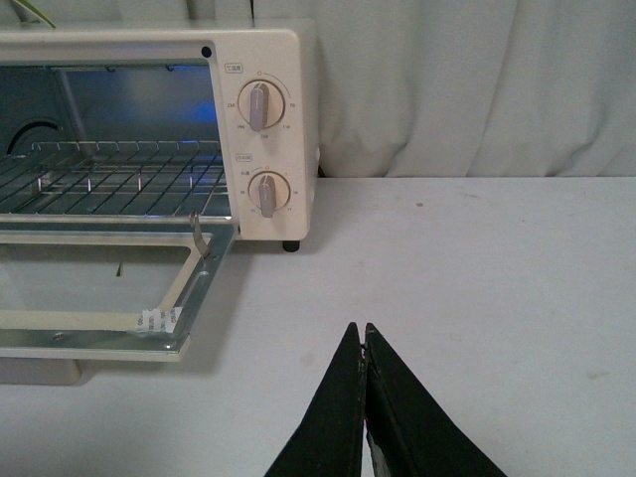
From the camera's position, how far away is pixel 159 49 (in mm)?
289

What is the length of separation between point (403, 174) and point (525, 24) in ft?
0.730

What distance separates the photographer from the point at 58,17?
45.5 cm

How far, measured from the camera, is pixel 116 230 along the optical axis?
363 mm

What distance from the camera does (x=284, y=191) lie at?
345 millimetres

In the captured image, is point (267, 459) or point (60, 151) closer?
point (267, 459)

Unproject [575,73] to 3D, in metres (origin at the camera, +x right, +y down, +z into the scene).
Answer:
(0.309, -0.205, 0.470)

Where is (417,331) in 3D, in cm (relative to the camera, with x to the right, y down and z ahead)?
(7.9, 7.0, 31.3)

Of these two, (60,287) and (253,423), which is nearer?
(253,423)

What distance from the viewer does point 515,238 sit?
0.430 meters

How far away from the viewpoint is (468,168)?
556 mm

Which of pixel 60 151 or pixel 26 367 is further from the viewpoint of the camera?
pixel 60 151

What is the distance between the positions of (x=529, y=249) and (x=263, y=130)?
0.979 ft

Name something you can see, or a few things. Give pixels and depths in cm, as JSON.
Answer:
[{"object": "grey curtain", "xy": [477, 80], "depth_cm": 47.4}, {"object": "oven", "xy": [293, 130], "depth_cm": 31.7}]

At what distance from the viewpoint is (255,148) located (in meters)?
0.326

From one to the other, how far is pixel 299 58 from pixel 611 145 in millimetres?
473

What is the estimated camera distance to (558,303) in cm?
34.1

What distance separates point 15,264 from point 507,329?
1.494ft
